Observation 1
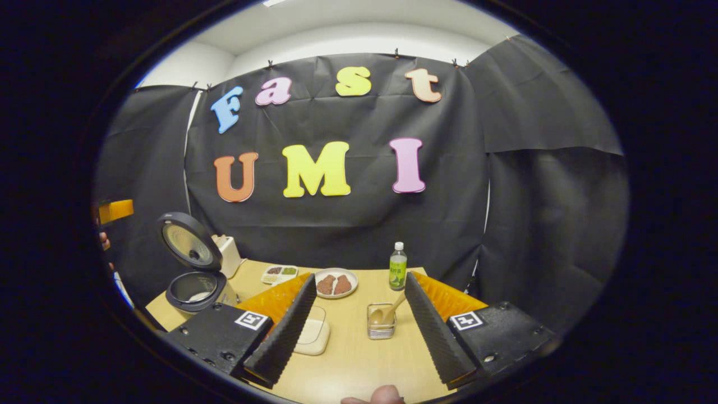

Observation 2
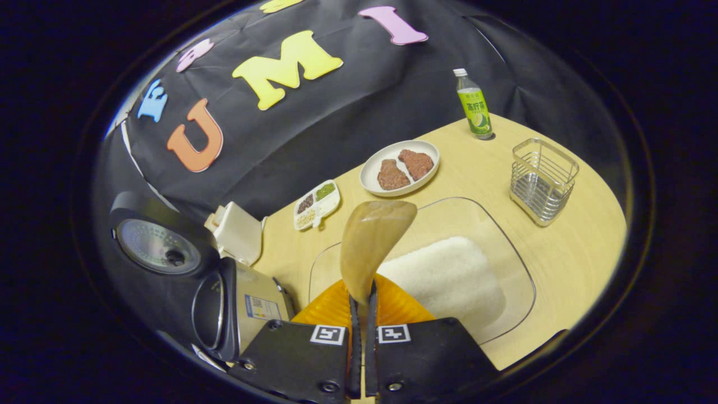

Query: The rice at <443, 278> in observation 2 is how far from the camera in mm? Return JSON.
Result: {"estimate_mm": 212}
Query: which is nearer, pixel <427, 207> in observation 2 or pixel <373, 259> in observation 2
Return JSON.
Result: {"estimate": "pixel <373, 259> in observation 2"}
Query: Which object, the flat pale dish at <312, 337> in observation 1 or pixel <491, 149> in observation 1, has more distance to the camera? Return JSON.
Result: {"estimate": "pixel <491, 149> in observation 1"}
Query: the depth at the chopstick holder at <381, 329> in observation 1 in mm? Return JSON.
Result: {"estimate_mm": 360}
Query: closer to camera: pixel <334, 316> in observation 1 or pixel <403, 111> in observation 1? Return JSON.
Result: {"estimate": "pixel <334, 316> in observation 1"}
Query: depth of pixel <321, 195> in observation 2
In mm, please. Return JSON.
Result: {"estimate_mm": 525}
